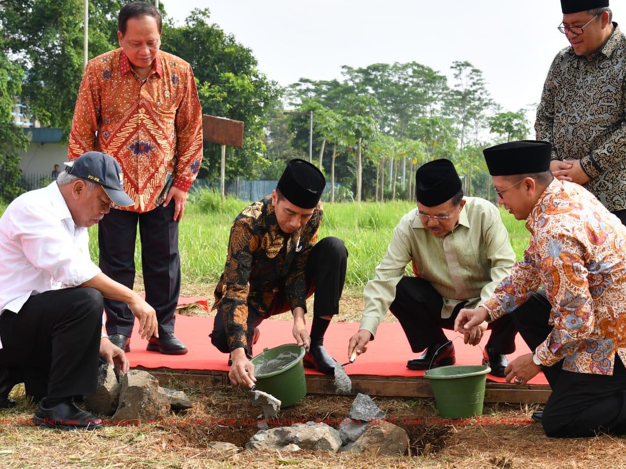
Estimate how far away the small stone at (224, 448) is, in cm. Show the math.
Edge pixels: (207, 446), (240, 449)
Real span ~ 12.5 cm
Apparent span = sqrt((240 - 207)**2 + (449 - 446)**2) = 33 px
Focal length ~ 670 px
Depth = focal length * real span / apparent span = 670 * 12.5 / 33 = 253.8 cm
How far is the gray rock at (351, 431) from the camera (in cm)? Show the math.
Edge pixels: (338, 429), (366, 429)
Real span ~ 11.2 cm
Apparent span = 366 - 338 = 28 px
Depth = focal length * real span / apparent span = 670 * 11.2 / 28 = 268.0 cm
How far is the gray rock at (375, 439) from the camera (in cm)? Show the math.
Edge pixels: (342, 447), (404, 452)
Real span ~ 23.6 cm
Apparent span = sqrt((404 - 342)**2 + (452 - 447)**2) = 62 px
Depth = focal length * real span / apparent span = 670 * 23.6 / 62 = 255.0 cm
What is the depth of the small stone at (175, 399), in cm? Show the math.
Edge pixels: (167, 388), (177, 411)
Real span ~ 11.1 cm
Apparent span = sqrt((177 - 167)**2 + (411 - 388)**2) = 25 px
Depth = focal length * real span / apparent span = 670 * 11.1 / 25 = 297.5 cm
